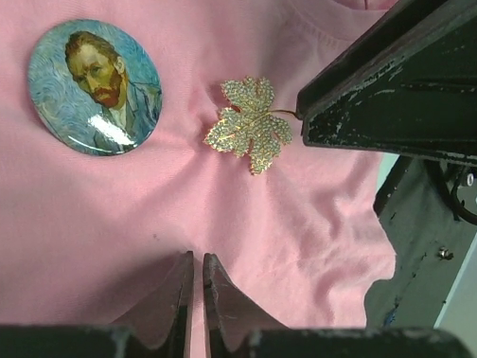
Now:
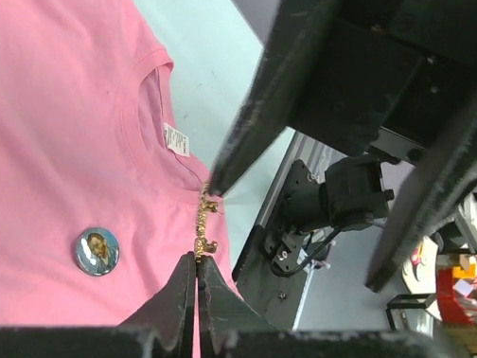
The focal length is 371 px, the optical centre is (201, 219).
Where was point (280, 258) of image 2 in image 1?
[461, 184]
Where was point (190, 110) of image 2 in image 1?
out of view
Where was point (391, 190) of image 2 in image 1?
out of view
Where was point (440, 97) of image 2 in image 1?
out of view
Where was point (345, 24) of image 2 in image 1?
out of view
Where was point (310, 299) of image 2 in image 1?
[475, 263]
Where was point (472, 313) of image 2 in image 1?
out of view
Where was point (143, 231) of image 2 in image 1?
[223, 67]
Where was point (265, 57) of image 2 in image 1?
moved
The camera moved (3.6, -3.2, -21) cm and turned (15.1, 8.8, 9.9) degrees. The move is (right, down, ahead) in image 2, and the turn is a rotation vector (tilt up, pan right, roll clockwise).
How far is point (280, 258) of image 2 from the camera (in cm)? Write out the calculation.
In image 1: (461, 184)
Lens distortion: small
Corrected for the turn = (461, 184) rotated by (-15.1, -8.8, -9.9) degrees = (382, 245)
Disparity in x = 382 − 280 = 102 px
Pixels from centre = 382 − 201 = 181 px
Depth = (focal length × move right − pixels from centre × move ahead) ÷ disparity = (371 × 3.6 − 181 × (-21)) ÷ 102 = (1335.6 − (-3801)) ÷ 102 = 5136.6 ÷ 102 = 50.4 cm
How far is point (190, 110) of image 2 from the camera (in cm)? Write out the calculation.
In image 1: out of view, so can't triangulate
Depth ≈ 46.6 cm
